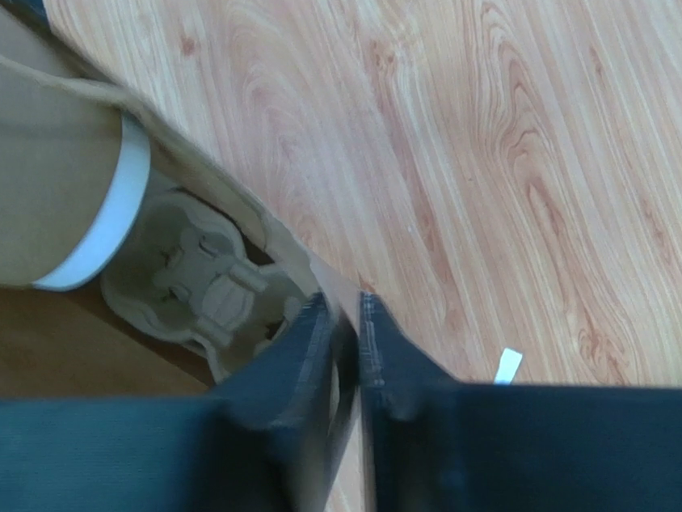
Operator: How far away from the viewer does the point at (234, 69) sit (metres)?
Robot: 0.451
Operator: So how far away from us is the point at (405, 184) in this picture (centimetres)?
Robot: 43.6
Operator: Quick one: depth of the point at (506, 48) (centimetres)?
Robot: 43.6
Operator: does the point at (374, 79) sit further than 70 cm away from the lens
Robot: No
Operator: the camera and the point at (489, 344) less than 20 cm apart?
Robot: No
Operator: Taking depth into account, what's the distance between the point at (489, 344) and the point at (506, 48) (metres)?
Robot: 0.249
